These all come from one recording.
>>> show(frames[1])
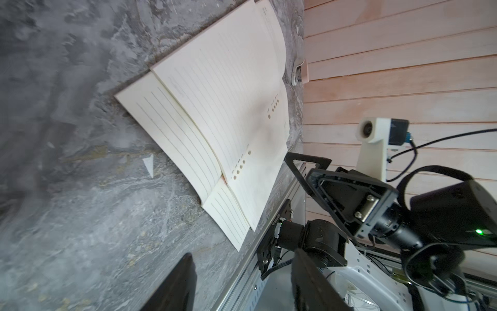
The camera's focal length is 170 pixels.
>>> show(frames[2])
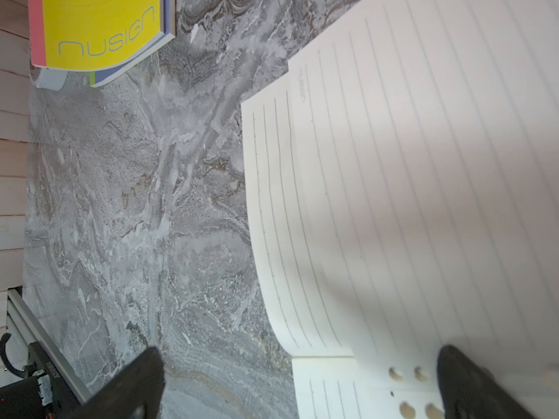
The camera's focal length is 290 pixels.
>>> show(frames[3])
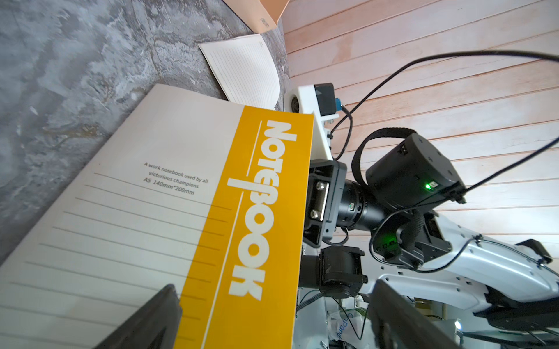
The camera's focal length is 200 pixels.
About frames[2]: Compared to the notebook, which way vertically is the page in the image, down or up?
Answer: down
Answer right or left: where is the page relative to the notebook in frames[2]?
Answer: left
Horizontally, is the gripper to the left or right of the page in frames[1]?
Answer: right
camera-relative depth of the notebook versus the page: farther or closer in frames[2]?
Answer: closer
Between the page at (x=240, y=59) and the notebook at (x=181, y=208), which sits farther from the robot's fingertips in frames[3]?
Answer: page
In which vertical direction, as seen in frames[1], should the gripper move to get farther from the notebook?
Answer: down
